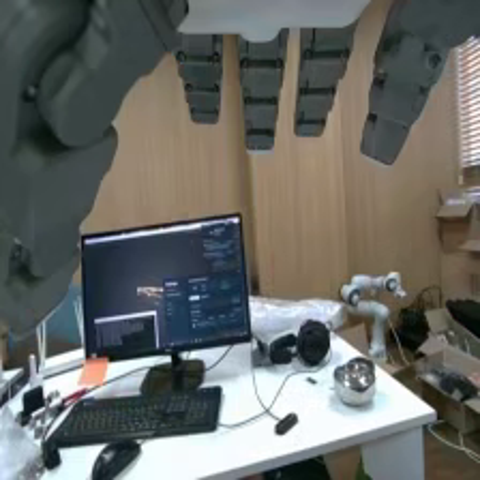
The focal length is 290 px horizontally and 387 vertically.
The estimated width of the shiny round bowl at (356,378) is 10 centimeters.
